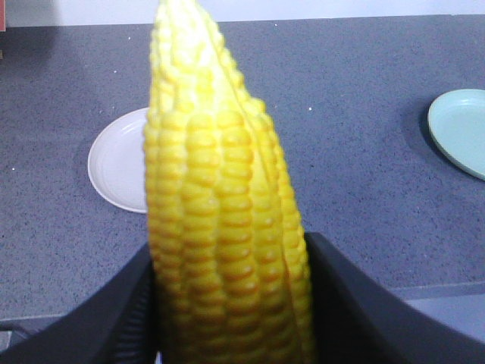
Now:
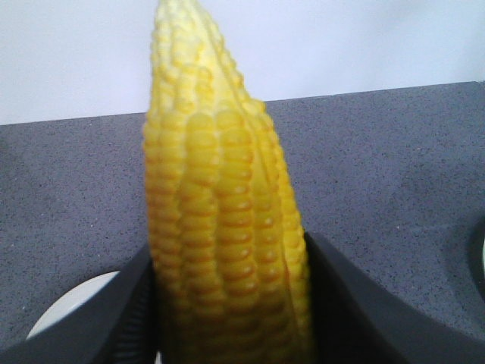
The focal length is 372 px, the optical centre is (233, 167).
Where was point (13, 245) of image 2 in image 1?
[83, 95]
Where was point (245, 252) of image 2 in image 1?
moved
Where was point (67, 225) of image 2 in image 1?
[122, 86]
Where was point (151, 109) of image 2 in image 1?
moved
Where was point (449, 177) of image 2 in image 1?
[415, 73]
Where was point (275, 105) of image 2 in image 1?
[283, 22]
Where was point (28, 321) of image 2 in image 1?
[95, 135]
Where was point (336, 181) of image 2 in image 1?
[325, 71]
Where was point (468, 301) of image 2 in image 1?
[414, 144]
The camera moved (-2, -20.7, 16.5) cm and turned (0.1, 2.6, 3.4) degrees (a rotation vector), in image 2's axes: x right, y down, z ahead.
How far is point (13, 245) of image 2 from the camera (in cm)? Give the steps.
Match in image 1: (83, 95)
Lens distortion: small
With the camera's turn undone = (83, 95) rotated by (-0.1, -2.6, -3.4) degrees = (59, 104)
Disparity in y = 104 - 245 = -141 px
Pixels from centre = 104 - 167 = -63 px
Depth = (focal length × move down - pixels from centre × move ahead) / disparity = (372 × (-20.7) - (-63) × 16.5) / (-141) = (-7700.4 - (-1039.5)) / (-141) = -6660.9 / (-141) = 47.2 cm
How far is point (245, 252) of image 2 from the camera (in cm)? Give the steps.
Match in image 1: it moved, so can't triangulate
Estimated depth ≈ 9.0 cm
